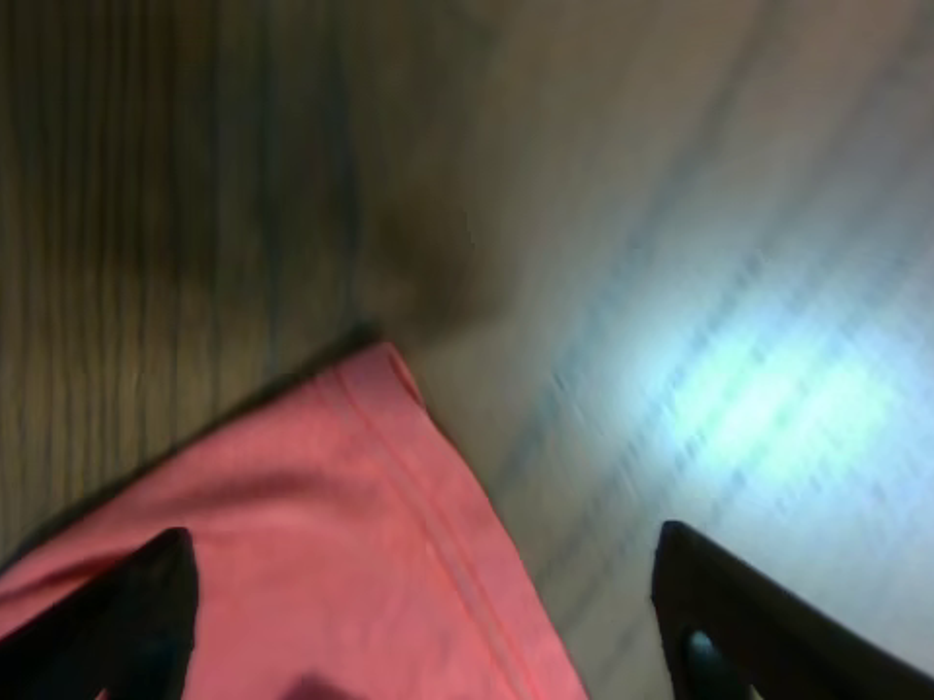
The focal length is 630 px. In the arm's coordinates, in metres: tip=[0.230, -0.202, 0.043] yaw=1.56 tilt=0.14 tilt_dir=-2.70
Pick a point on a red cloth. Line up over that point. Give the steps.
Red cloth: pixel (372, 601)
Spot straight below the gripper: (436, 424)
Offset right in the picture ≈ -0.016 m
Offset up in the picture ≈ -0.053 m
Picture right, in the arm's axes = (cos(yaw), sin(yaw)) = (cos(1.56), sin(1.56)) = (0.011, 1.000)
Picture up, in the arm's axes = (-sin(yaw), cos(yaw)) = (-1.000, 0.011)
Move = offset right × picture right + offset up × picture up = -0.016 × (0.011, 1.000) + (-0.053) × (-1.000, 0.011) = (0.053, -0.017) m
Target = tip + move = (0.230, -0.202) + (0.053, -0.017) = (0.283, -0.219) m
Distance to move = √(0.053² + (-0.017)²) = 0.056 m
Lined up before moving (within 0.02 m)? 0.056 ≥ 0.02, so no
